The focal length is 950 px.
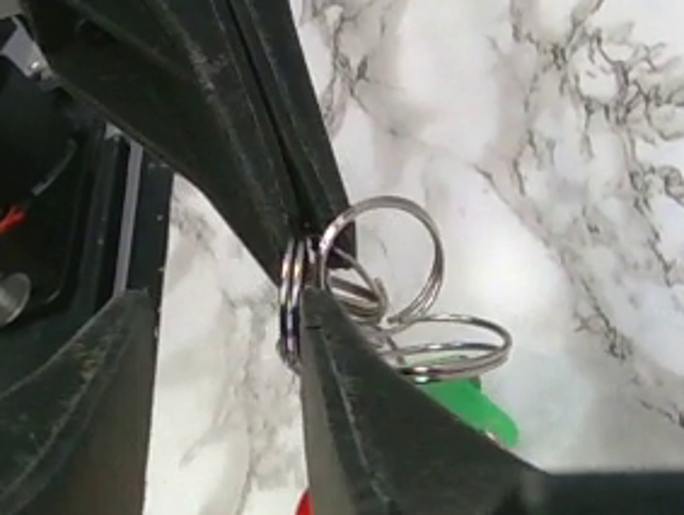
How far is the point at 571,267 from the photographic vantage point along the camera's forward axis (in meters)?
0.31

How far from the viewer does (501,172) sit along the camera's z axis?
347 mm

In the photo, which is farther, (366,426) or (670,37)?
(670,37)

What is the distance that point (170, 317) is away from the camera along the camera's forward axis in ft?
1.28

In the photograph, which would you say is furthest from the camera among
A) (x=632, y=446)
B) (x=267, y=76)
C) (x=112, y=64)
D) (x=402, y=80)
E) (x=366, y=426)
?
(x=402, y=80)

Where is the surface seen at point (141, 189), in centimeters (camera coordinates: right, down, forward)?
(-9.8, -3.3, 45.7)

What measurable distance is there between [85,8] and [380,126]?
237 millimetres

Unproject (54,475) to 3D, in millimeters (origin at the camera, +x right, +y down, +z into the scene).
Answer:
(-24, 18, 79)

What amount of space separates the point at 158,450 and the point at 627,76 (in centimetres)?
21.8

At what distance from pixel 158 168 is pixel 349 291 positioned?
317 millimetres

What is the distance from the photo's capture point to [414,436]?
90 millimetres

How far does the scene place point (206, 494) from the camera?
32.7 cm

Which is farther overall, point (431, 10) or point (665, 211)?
point (431, 10)

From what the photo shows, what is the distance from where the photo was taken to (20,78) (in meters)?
0.45

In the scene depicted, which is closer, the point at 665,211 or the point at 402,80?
the point at 665,211

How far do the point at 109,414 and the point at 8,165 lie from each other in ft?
1.28

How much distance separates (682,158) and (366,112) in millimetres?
138

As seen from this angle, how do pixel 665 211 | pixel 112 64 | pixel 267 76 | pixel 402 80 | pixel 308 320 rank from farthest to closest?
pixel 402 80 → pixel 665 211 → pixel 112 64 → pixel 267 76 → pixel 308 320

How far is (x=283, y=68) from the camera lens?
15.0 cm

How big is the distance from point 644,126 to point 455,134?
7.2cm

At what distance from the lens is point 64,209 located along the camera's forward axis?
0.46 m

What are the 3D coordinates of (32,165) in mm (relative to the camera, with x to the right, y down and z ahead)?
(-156, -46, 465)

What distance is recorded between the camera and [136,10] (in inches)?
6.48
